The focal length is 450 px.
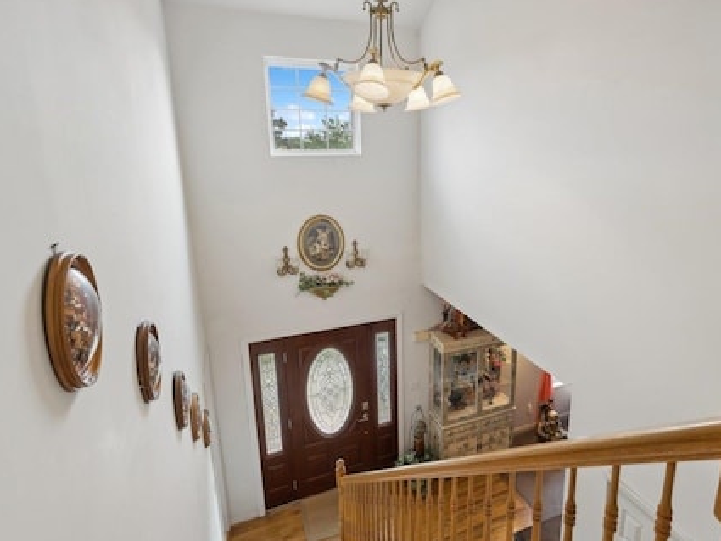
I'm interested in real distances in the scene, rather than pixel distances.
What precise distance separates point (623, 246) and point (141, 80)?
272 cm

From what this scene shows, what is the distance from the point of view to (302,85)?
441 cm

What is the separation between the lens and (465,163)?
385 centimetres

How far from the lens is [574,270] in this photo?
265cm

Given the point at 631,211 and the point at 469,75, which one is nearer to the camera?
the point at 631,211

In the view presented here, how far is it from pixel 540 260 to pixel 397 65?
8.40 ft

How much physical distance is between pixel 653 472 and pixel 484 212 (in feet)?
7.06

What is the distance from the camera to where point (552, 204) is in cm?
278

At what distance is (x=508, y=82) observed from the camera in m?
3.10

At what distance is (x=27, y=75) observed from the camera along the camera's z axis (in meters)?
1.05

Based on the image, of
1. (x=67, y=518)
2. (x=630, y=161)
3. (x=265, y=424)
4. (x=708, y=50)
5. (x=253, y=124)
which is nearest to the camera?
(x=67, y=518)

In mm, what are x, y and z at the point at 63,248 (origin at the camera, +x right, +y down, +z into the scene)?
(-697, -60, 1188)

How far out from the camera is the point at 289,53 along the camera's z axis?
4187 millimetres

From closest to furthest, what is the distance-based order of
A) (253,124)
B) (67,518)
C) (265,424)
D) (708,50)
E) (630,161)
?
(67,518)
(708,50)
(630,161)
(253,124)
(265,424)

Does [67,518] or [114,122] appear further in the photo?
[114,122]

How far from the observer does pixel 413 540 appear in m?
2.37

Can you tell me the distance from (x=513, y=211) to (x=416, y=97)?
1.46 meters

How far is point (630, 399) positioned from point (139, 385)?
238 centimetres

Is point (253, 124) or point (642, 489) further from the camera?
point (253, 124)

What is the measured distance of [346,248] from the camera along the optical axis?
4.81 m

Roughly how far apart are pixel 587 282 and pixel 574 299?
6.8 inches

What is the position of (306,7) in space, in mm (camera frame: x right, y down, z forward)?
(-461, -2383, 3979)

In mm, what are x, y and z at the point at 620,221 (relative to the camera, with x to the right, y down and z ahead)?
(1444, -273, 2267)
